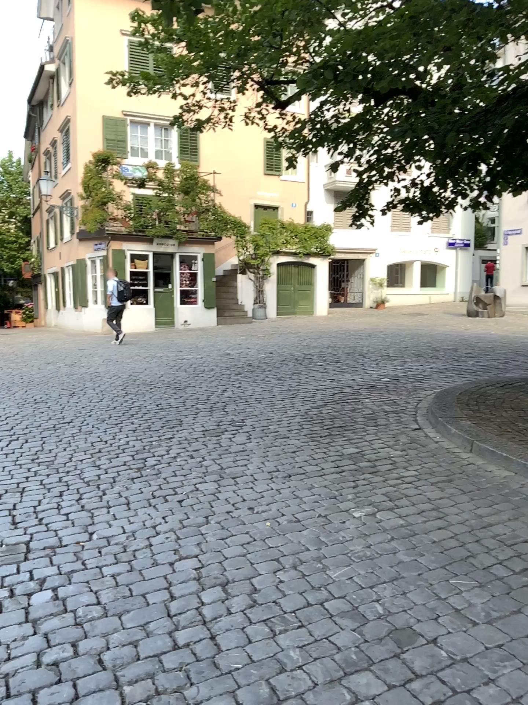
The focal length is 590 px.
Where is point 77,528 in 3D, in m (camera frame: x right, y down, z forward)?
(-1.13, 1.07, 3.52)

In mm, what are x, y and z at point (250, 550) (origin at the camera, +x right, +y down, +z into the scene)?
(-80, 1082, 3168)

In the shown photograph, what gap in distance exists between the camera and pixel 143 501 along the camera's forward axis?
3939 millimetres

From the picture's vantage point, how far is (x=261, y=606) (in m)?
2.63

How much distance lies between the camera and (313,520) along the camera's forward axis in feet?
11.7

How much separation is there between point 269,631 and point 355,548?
2.87ft

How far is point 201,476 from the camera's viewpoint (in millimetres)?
4422

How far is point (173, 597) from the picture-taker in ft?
8.93

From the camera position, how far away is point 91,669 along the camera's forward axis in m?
2.24

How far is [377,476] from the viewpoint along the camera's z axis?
14.1ft

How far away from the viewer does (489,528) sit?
3.39m

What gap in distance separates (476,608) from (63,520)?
243cm

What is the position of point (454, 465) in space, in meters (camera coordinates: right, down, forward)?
(1.45, 0.88, 4.49)

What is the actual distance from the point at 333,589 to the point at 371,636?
373 mm

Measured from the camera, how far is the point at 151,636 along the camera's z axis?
2.44 meters
